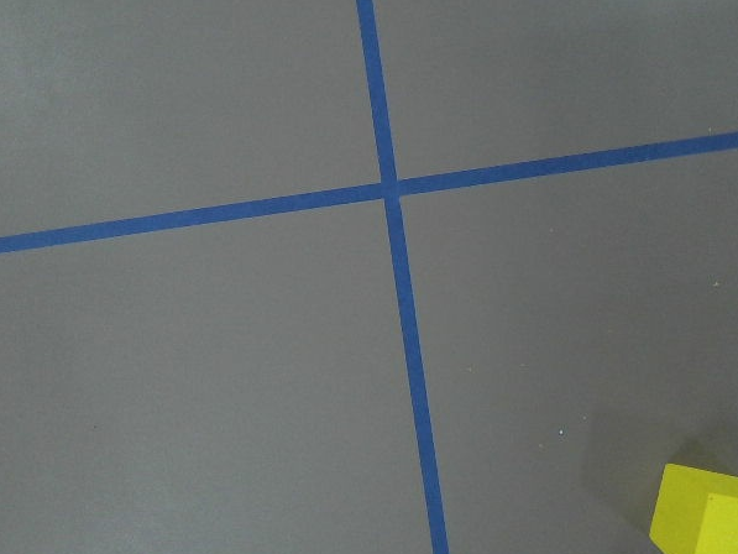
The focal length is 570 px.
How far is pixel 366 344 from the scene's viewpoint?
14.25 inches

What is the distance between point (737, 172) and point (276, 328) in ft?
0.99

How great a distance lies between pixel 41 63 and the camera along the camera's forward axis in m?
0.36

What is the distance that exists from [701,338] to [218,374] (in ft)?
1.00

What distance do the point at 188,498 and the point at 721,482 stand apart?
0.32 metres

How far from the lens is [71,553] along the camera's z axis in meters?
0.37

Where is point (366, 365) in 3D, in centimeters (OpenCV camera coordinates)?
(-0.2, 5.6, 36.2)

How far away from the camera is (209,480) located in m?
0.37

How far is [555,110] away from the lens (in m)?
0.35

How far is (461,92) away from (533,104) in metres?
0.04

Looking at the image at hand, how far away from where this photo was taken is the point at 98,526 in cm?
37.0

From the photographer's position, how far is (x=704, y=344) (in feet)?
1.17

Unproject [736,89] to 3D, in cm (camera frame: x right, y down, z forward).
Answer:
(22.7, -11.6, 35.2)

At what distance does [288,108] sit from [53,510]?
0.30 m

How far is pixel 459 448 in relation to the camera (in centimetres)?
36.3

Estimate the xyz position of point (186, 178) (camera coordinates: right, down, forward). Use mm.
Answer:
(-115, -62, 361)

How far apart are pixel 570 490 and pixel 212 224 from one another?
0.924 ft

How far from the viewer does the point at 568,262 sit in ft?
1.17
